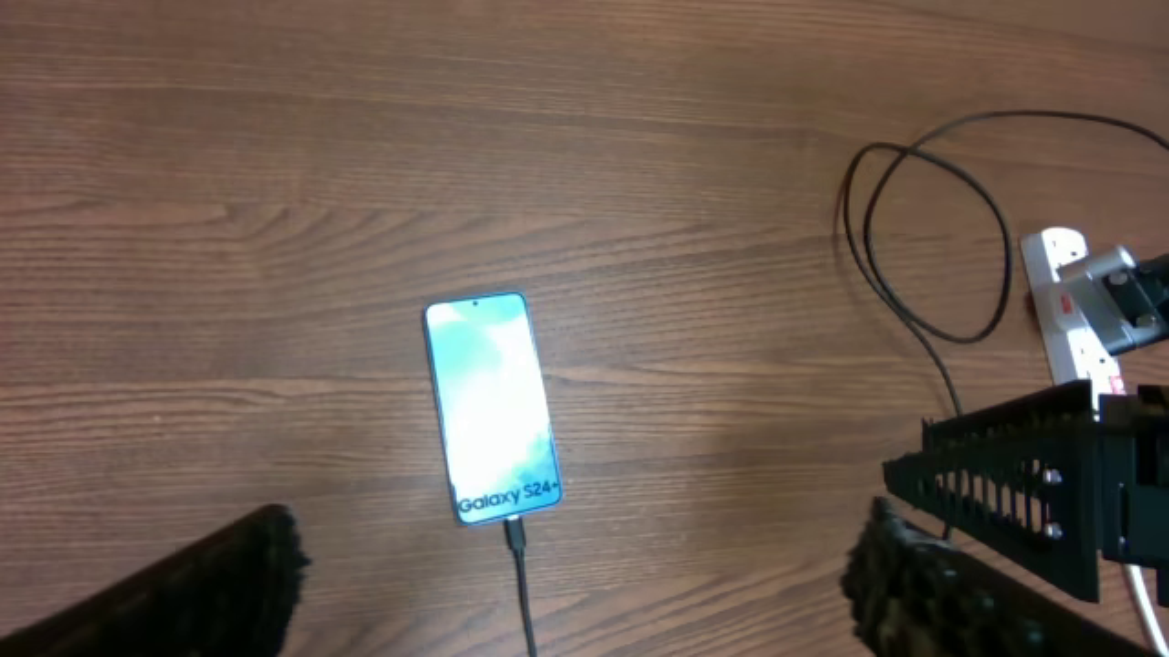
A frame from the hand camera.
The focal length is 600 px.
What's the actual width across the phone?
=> 76 millimetres.
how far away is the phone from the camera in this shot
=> 430 millimetres.
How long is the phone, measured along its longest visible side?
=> 156 millimetres.
